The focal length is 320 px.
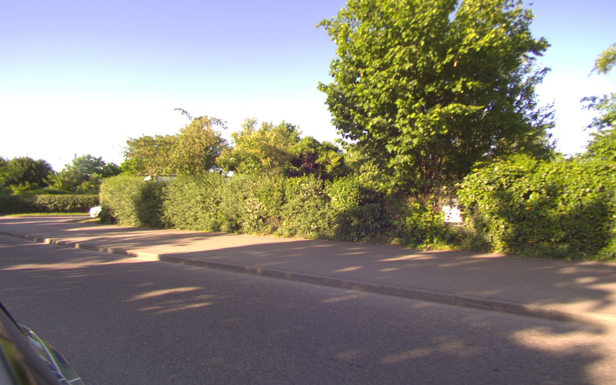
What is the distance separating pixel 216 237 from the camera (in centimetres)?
965

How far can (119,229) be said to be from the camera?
12392mm

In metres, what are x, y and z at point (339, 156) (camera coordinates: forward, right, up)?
(13.85, 1.35, 1.51)

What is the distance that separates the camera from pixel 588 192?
649 cm

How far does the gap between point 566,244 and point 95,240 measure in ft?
39.2

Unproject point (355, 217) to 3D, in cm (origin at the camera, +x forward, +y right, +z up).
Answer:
(943, 137, -72)

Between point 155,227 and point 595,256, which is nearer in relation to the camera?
point 595,256

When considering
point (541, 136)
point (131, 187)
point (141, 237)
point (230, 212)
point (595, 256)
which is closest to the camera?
point (595, 256)

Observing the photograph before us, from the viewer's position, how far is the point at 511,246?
695 centimetres

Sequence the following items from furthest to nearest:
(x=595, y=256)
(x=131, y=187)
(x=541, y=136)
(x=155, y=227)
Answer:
(x=131, y=187) → (x=155, y=227) → (x=541, y=136) → (x=595, y=256)

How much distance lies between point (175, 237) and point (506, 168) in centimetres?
903

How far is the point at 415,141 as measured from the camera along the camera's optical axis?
7718 millimetres

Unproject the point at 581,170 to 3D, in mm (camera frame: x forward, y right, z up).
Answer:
(6514, 5445, 424)

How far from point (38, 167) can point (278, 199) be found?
81.2m

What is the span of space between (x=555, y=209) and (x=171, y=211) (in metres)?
12.6

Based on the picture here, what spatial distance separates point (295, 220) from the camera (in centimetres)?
1023

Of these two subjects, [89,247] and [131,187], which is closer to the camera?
[89,247]

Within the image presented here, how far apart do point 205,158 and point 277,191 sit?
4093mm

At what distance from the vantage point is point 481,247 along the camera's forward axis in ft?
23.8

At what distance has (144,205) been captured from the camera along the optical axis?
1407 centimetres

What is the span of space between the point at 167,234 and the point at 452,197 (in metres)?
9.30

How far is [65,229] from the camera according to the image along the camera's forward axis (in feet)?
42.2

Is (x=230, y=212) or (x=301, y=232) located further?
(x=230, y=212)
